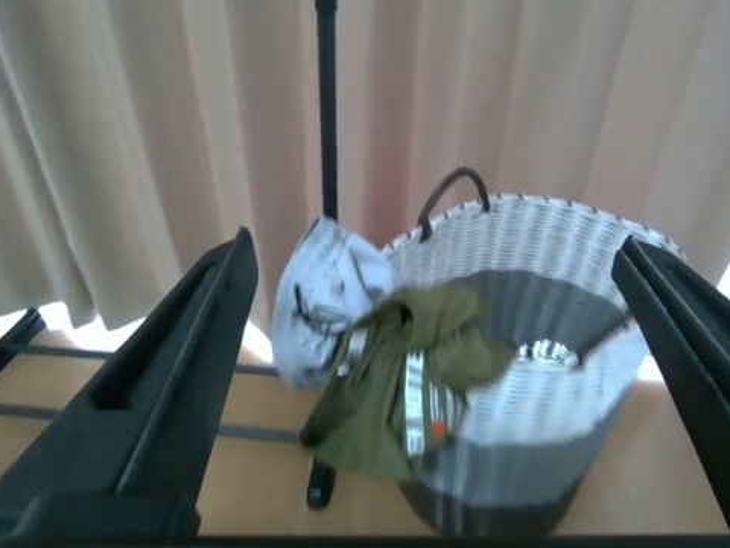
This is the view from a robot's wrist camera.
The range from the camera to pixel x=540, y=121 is 0.890 meters.
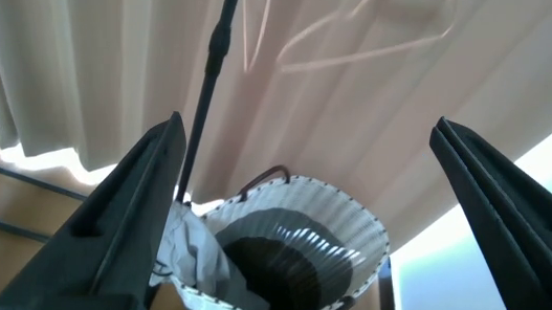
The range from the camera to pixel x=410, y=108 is 0.900 meters.
